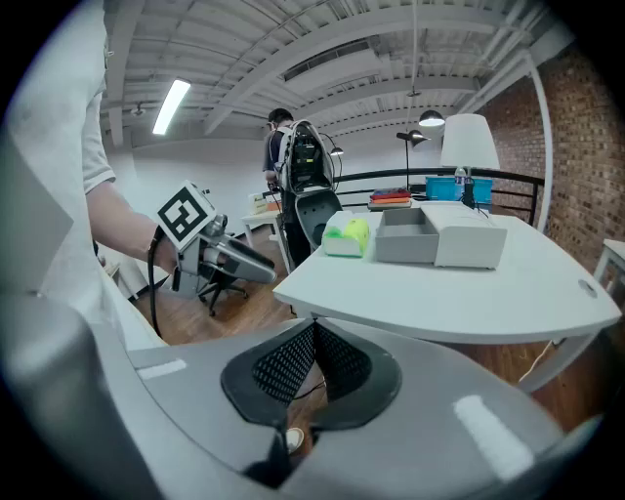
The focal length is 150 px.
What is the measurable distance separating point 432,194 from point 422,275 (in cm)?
82.8

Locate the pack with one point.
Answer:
(347, 237)

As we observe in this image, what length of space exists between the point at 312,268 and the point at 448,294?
0.261 meters

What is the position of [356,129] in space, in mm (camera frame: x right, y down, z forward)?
(1490, -4127, 4227)

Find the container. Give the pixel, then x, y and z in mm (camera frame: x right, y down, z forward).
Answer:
[434, 239], at (219, -14, 226)

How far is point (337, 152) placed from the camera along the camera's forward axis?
479.0cm

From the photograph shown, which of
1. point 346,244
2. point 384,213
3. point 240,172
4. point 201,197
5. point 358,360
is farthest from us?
point 240,172

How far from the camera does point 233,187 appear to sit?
3.269m

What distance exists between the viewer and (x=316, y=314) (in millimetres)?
232

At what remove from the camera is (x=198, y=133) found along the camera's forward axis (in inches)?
89.83

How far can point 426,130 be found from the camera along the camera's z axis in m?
3.232

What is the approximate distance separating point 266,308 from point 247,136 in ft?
14.243

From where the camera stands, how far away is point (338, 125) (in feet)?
13.464

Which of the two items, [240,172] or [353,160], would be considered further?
[353,160]

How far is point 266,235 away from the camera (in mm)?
3359

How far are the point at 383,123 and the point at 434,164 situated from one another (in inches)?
87.05

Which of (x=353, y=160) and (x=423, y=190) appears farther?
(x=353, y=160)

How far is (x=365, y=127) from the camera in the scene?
13.418 feet

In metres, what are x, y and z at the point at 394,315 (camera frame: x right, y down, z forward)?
(0.109, 0.093, 0.176)
